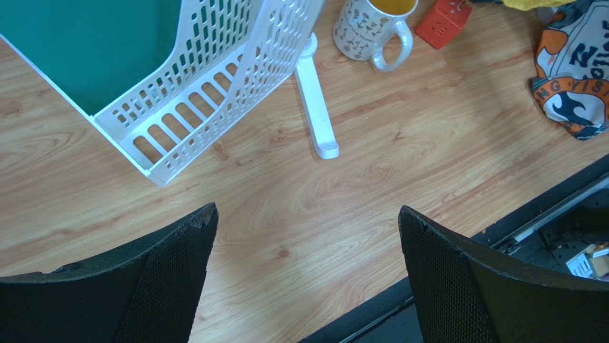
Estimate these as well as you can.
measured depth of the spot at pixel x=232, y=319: 0.402 m.
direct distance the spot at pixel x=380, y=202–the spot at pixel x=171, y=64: 0.346 m.
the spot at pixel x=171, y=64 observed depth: 0.358 m.
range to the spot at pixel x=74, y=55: 0.313 m.
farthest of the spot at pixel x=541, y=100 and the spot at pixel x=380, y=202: The spot at pixel x=541, y=100.
